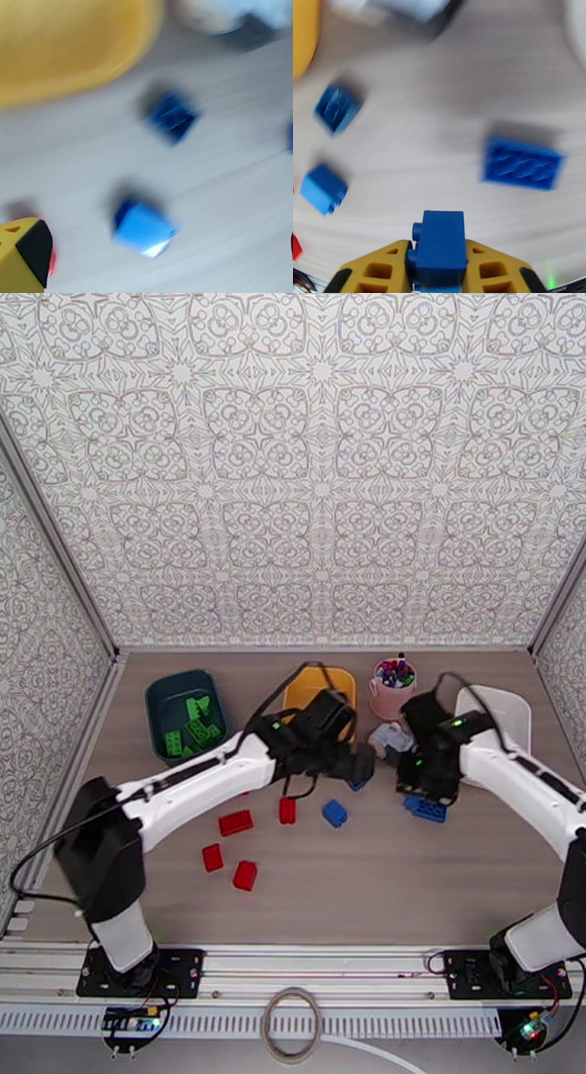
Question: what in-plane offset gets the end effector aligned with the yellow tub near (32,7) in the wrist cam view
Answer: 0.109 metres left, 0.062 metres up

Question: How much farther forward along the gripper's axis is the yellow tub near (32,7) than the fingertips?
Answer: Roughly 0.163 metres

